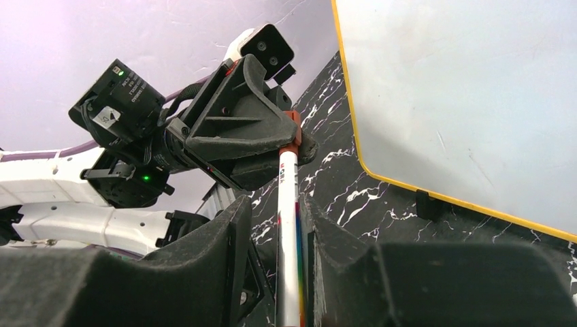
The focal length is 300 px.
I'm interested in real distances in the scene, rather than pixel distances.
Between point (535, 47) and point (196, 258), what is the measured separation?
0.234 metres

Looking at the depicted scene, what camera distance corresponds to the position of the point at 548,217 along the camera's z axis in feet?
0.707

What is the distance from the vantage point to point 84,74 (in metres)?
0.588

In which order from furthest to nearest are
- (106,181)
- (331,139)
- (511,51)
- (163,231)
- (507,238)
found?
(331,139)
(163,231)
(106,181)
(507,238)
(511,51)

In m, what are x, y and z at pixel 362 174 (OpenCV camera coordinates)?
(0.107, 0.011, 0.430)

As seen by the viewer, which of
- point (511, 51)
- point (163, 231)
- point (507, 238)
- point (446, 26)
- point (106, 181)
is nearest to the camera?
point (511, 51)

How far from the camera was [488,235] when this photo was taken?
10.70 inches

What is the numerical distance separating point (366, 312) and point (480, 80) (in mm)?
235

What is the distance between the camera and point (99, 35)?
0.573 meters

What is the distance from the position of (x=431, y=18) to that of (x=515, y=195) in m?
0.156

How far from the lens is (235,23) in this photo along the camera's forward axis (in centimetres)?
64.4

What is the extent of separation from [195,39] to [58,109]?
0.314 meters

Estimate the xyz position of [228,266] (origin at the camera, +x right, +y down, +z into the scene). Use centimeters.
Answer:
(-2.0, 3.4, 10.0)

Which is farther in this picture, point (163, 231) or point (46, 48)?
point (46, 48)

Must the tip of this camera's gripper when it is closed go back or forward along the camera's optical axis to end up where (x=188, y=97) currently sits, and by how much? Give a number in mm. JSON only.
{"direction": "forward", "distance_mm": 117}

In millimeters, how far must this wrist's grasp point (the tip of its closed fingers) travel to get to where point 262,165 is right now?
53

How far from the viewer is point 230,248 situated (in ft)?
0.333

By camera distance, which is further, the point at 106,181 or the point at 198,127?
the point at 106,181

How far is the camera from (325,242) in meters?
0.086

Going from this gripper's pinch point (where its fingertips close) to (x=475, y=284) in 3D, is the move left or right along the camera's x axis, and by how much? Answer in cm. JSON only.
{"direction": "right", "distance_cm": 2.8}

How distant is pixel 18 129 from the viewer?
1.928 feet

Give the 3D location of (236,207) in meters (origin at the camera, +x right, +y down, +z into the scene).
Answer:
(-0.022, 0.017, 0.123)

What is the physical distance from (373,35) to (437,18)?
69 millimetres

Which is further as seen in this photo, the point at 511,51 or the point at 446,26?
the point at 446,26

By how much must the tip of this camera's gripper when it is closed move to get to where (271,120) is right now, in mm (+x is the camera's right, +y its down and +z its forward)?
(-3, -46, 35)

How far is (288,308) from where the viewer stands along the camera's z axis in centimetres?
10.2

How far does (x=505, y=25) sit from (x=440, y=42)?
4.7 centimetres
